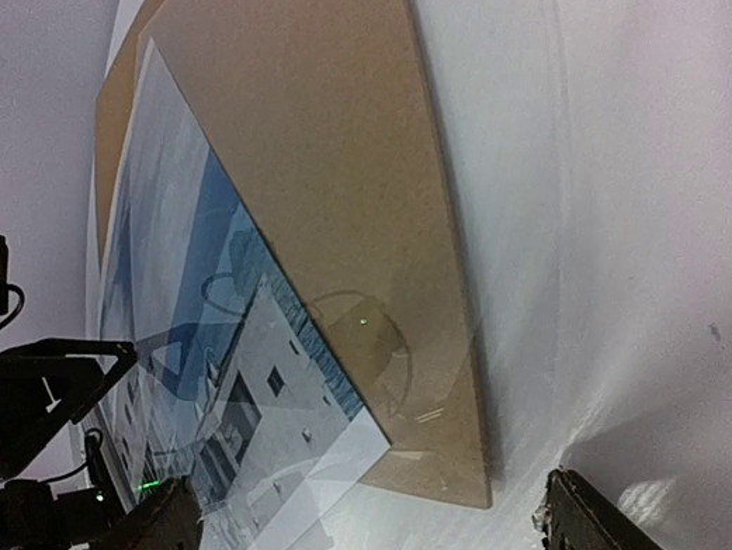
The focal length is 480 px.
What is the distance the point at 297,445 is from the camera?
167 mm

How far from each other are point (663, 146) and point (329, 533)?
161mm

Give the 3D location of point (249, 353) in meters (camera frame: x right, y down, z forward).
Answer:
(-0.047, 0.032, 0.188)

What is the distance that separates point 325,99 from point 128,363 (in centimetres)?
26.5

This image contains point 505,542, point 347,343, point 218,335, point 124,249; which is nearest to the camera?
point 505,542

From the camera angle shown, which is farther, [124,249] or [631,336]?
[124,249]

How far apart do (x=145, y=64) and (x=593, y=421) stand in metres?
0.332

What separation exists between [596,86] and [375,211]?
0.220 feet

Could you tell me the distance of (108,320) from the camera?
396 millimetres

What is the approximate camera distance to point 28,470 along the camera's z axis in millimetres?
560

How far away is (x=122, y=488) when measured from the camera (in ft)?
1.459

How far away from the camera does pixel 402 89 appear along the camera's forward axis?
12.0 cm

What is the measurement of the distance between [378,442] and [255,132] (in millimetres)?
120

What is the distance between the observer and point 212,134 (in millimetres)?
205

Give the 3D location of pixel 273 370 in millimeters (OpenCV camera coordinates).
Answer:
(-34, 35, 175)

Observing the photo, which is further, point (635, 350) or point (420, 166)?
point (420, 166)

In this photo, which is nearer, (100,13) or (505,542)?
(505,542)

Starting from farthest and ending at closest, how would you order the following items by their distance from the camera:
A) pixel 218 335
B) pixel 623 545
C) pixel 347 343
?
pixel 218 335 → pixel 347 343 → pixel 623 545

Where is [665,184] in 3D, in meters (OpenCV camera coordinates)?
(0.054, -0.016, 0.075)

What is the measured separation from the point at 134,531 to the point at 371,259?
90 mm

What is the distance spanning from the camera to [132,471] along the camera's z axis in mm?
401

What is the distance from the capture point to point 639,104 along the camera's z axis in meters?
0.077

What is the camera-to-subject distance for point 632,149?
0.079 m
